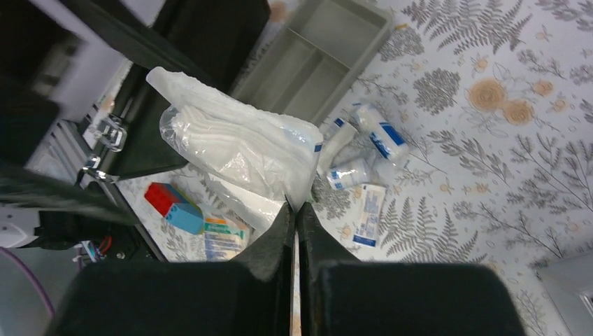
Straight-line distance, the surface at (513, 44) to the surface at (64, 258): ninety centimetres.
The actual distance between the surface at (233, 192) and the surface at (286, 186) is close to four centimetres.
The distance between the camera and the surface at (492, 166) comes out to thirty-seven centimetres.
Of the surface at (64, 258) and the surface at (513, 44), the lower depth value goes to the surface at (513, 44).
Measured point to point, the surface at (398, 199) and the surface at (492, 166) are twelve centimetres apart.
